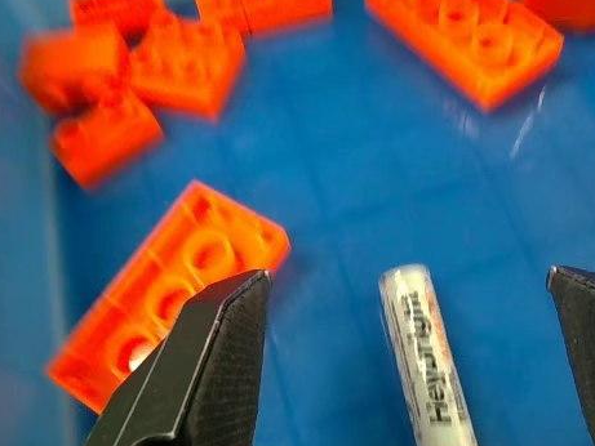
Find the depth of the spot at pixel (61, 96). Roughly 174 millimeters.
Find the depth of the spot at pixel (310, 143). Roughly 170 millimeters.
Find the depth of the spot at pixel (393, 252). Roughly 149 millimeters.
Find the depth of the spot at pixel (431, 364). Roughly 125 millimeters.
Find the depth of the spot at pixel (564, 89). Roughly 171 millimeters.
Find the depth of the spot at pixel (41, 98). Roughly 176 millimeters.
